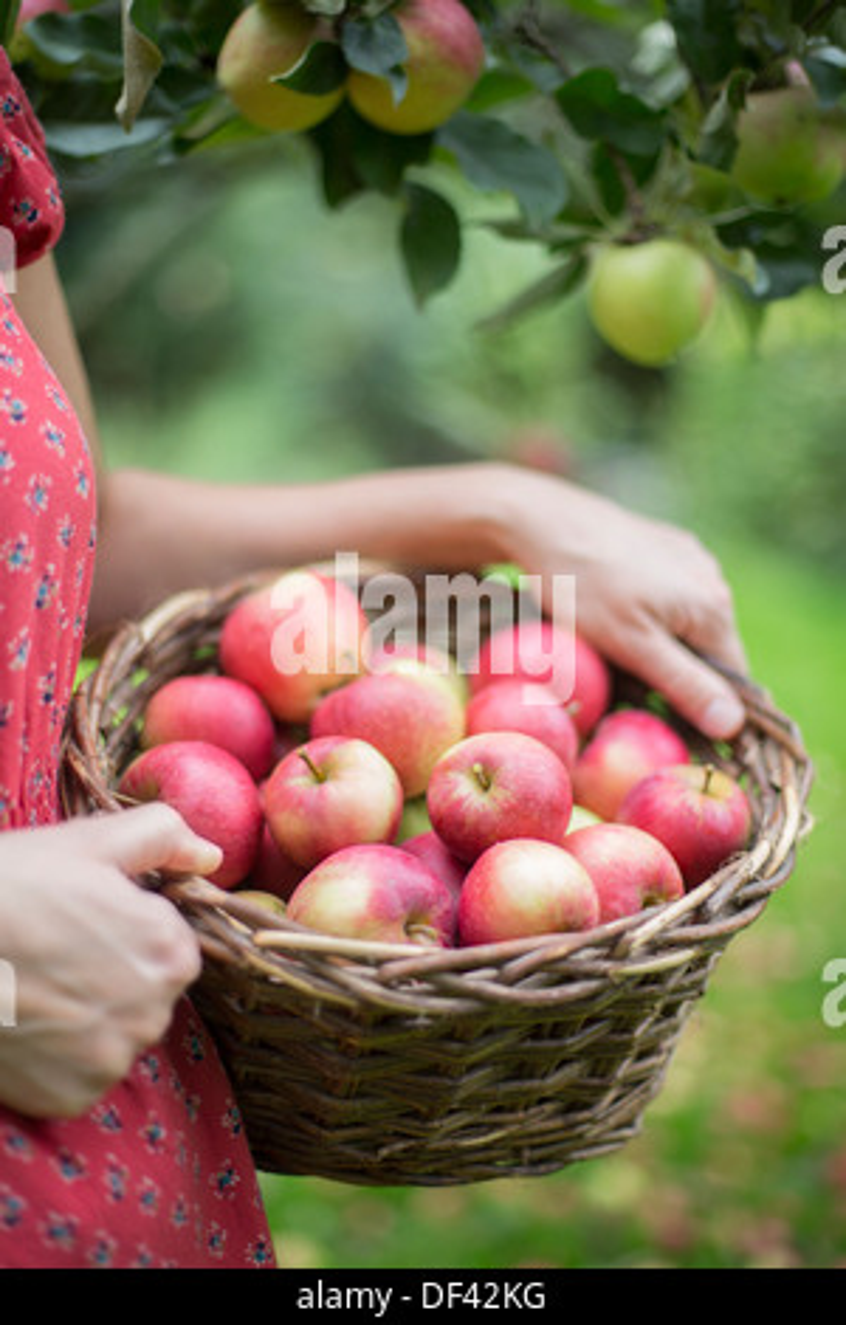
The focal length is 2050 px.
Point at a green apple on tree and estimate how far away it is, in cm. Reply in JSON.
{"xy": [650, 297], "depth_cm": 110.2}
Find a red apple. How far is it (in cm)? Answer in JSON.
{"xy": [376, 897], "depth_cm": 92.6}
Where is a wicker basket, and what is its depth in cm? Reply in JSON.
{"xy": [441, 1010], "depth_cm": 85.1}
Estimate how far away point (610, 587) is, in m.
1.132
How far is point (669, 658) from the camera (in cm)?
113.0
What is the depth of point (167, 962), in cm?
82.7
